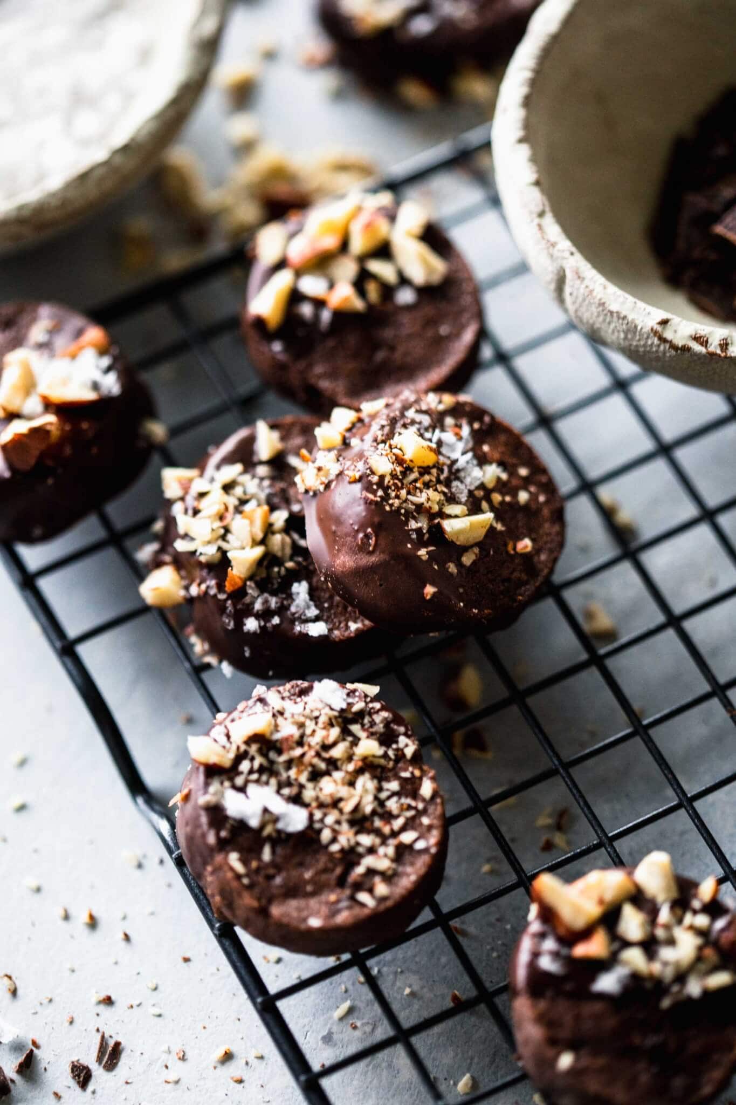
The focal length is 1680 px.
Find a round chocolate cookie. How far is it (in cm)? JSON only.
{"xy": [314, 819], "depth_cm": 30.8}
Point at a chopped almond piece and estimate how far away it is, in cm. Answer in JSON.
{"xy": [564, 904], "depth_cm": 29.6}
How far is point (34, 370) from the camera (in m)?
0.35
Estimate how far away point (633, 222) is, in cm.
37.1
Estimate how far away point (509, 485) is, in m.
0.33
